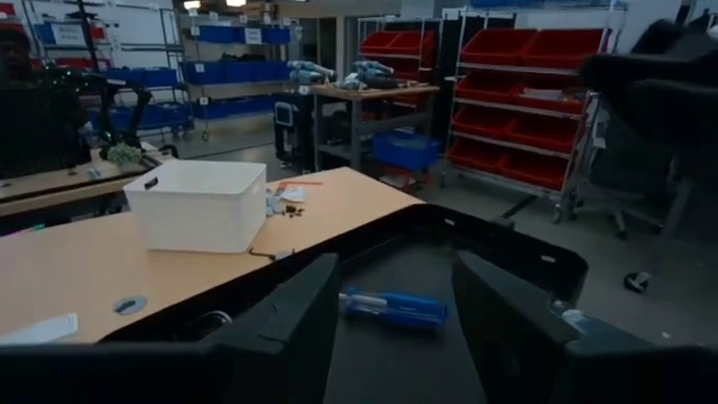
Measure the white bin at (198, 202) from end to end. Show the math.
Actual size ≈ 42.6 cm
Edge pixels: (130, 203), (267, 209)
Size in the image = √((267 − 130)² + (209 − 203)²) = 137 px
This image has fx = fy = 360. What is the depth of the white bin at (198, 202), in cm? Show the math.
Distance from the camera = focal length × actual size / size in the image = 360 × 42.6 / 137 = 111.9 cm
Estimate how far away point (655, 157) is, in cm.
288.8
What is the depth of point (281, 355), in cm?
5.5
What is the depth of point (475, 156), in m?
3.681
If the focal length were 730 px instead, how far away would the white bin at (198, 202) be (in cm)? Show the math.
Distance from the camera = focal length × actual size / size in the image = 730 × 42.6 / 137 = 227.0 cm
